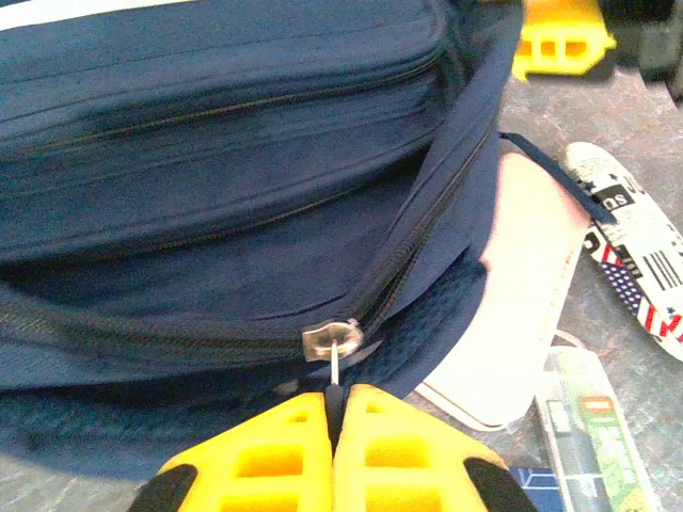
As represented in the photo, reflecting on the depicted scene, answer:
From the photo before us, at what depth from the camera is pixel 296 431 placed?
0.236ft

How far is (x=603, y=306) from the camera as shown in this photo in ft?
0.883

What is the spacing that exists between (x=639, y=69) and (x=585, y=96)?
0.231m

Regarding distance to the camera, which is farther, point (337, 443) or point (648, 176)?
point (648, 176)

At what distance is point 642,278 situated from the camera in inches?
10.05

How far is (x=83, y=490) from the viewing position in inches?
6.06

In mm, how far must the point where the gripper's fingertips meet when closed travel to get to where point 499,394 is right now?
122

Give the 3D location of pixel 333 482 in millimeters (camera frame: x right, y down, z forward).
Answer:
(0, 32, 60)

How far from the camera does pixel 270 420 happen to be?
0.076 m

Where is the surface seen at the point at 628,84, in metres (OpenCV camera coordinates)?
(0.290, -0.172, 0.414)

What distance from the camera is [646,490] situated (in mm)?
198

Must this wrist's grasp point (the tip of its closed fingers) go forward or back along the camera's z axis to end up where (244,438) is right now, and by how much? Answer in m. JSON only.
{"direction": "back", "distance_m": 0.023}

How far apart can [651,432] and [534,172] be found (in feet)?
0.541

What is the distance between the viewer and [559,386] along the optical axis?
21.4 cm

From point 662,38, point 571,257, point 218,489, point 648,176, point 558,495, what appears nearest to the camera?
point 218,489

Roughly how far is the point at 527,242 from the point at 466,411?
104mm

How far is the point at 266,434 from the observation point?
0.236ft

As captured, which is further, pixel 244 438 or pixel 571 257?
pixel 571 257

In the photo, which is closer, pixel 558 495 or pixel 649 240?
pixel 558 495

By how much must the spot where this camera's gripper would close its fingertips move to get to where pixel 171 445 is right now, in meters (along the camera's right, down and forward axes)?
(-0.052, 0.024, 0.036)

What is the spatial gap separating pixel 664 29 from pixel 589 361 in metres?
0.158

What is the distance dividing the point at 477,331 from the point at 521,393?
0.033 m

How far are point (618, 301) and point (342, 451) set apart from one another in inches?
11.04

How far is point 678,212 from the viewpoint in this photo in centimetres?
34.0

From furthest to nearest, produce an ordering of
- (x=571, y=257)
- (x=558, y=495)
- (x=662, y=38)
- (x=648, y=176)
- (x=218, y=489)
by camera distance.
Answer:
(x=648, y=176)
(x=571, y=257)
(x=558, y=495)
(x=662, y=38)
(x=218, y=489)

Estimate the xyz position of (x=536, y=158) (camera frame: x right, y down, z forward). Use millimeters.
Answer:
(130, -64, 271)

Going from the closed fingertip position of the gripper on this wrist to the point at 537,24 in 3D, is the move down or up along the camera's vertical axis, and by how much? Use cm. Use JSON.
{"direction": "up", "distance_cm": 14.0}
